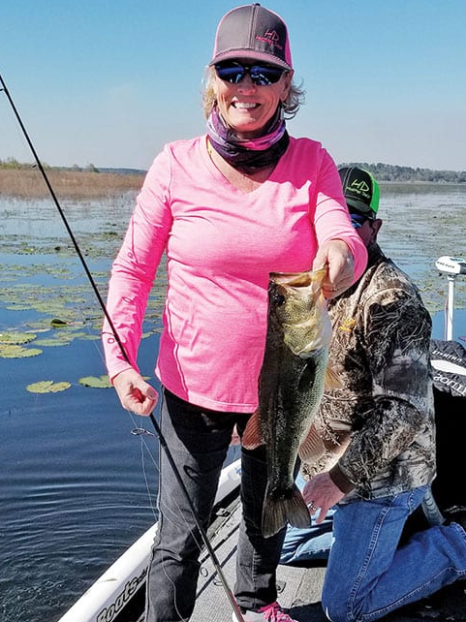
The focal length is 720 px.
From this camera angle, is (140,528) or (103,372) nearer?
(140,528)

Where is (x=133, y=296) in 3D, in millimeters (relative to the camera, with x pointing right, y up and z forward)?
(-342, 48, 2464)

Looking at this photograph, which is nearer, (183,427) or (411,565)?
(183,427)

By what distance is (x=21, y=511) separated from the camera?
5.71m

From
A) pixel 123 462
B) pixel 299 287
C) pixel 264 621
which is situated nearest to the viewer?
pixel 299 287

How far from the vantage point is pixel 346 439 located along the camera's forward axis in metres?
3.00

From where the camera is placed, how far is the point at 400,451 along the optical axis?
2895mm

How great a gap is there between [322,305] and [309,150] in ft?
2.30

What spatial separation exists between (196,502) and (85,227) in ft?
71.0

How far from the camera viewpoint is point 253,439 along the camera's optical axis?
94.0 inches

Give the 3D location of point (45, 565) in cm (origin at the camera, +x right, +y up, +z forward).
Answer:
(-134, -182, 504)

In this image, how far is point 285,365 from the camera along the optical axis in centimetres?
218

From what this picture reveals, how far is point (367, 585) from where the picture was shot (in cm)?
302

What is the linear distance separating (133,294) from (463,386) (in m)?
2.11

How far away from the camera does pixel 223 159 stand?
2409mm

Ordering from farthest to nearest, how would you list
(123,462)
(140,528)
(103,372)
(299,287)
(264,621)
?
(103,372)
(123,462)
(140,528)
(264,621)
(299,287)

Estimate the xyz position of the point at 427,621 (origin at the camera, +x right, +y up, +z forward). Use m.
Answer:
(0.86, -1.37, 3.13)

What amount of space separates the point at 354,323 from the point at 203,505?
3.04ft

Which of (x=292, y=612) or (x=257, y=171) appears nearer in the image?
(x=257, y=171)

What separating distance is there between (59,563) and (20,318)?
712 cm

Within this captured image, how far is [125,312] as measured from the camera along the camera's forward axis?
2.44 m

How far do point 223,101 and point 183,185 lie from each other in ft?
0.97

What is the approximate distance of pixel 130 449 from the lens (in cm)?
697
